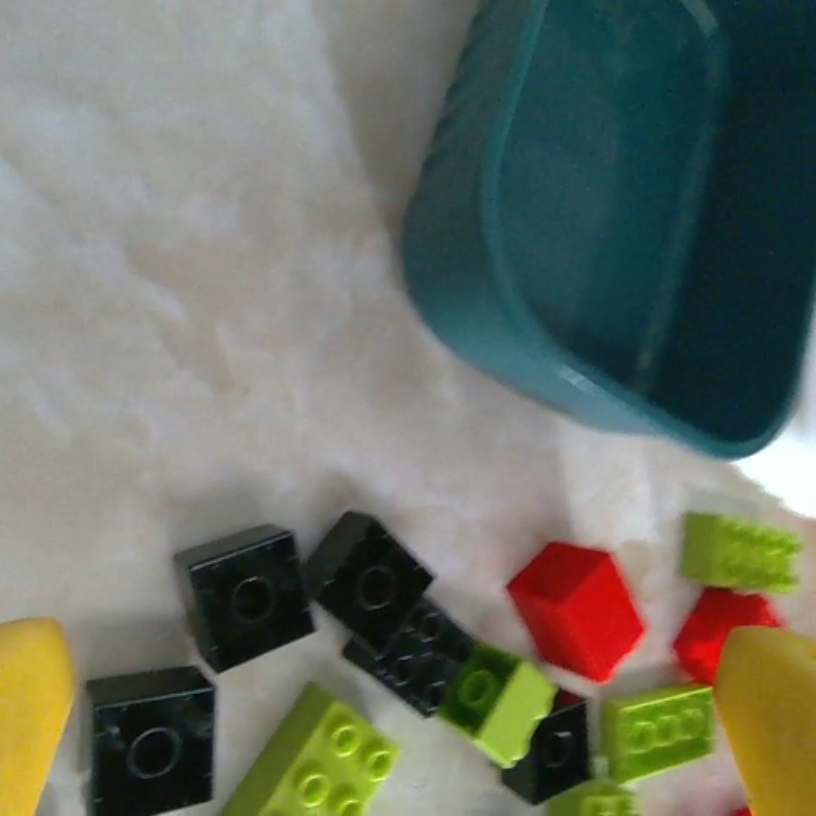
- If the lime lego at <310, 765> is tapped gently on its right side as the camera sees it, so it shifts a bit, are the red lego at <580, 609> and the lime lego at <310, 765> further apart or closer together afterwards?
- further apart
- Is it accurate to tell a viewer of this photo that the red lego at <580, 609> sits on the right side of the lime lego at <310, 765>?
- yes
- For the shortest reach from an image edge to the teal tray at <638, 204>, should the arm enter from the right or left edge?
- right
